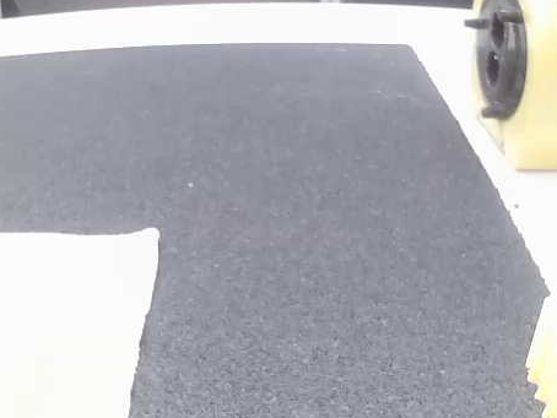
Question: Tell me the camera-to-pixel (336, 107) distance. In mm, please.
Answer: 675

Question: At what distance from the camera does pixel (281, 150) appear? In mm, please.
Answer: 593

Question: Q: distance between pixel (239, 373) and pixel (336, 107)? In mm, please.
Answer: 375

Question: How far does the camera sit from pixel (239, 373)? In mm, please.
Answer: 363

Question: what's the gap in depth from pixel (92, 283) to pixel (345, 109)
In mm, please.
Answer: 244

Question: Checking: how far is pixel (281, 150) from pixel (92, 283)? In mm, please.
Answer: 230

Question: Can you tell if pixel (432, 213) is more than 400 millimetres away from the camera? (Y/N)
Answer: Y

